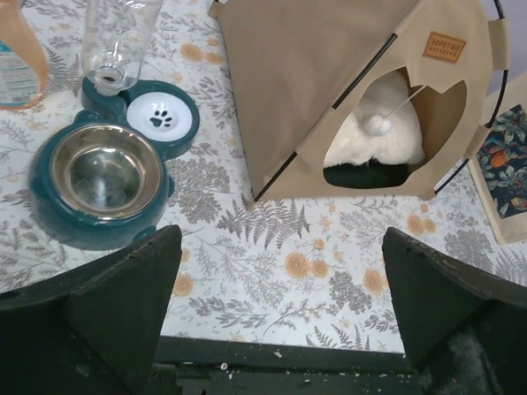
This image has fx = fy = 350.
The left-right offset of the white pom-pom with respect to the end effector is 0.144 m to the right.
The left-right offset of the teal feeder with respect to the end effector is 0.224 m to the left.
